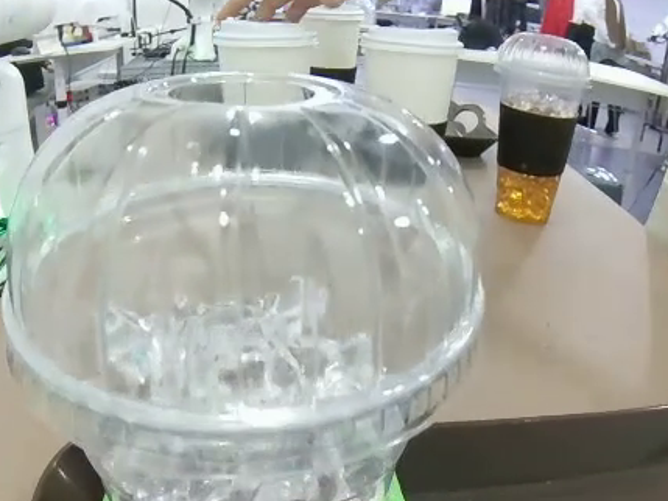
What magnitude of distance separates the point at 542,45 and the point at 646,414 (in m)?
0.34

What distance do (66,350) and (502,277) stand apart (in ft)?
1.25

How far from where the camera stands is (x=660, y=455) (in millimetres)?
244

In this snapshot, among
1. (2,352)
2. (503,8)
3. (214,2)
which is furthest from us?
(503,8)

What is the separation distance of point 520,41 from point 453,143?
0.23 m

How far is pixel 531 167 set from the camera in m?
0.49

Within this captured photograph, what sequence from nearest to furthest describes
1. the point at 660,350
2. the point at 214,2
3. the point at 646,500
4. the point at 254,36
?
the point at 646,500 < the point at 660,350 < the point at 254,36 < the point at 214,2

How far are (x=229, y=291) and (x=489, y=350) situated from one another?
0.28 metres

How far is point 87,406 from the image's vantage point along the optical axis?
0.249ft

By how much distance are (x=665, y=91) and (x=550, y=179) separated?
1.97 m

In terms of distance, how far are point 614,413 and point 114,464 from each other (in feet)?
0.79

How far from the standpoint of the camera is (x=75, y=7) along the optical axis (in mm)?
2134

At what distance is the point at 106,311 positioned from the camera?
81mm

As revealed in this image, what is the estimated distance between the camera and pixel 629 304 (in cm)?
39.7

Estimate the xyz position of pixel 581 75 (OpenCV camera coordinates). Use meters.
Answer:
(0.218, -0.158, 0.452)

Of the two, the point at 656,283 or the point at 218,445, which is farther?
the point at 656,283

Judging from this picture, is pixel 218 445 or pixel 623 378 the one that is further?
pixel 623 378

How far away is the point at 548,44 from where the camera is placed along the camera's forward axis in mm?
460

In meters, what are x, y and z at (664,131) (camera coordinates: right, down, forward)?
(3.210, -1.225, 4.785)

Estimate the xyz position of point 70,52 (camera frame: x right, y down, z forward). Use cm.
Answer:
(-108.7, -85.6, 209.5)

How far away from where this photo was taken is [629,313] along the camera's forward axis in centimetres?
38.6

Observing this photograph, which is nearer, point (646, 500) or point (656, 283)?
point (646, 500)

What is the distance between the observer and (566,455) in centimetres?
23.9
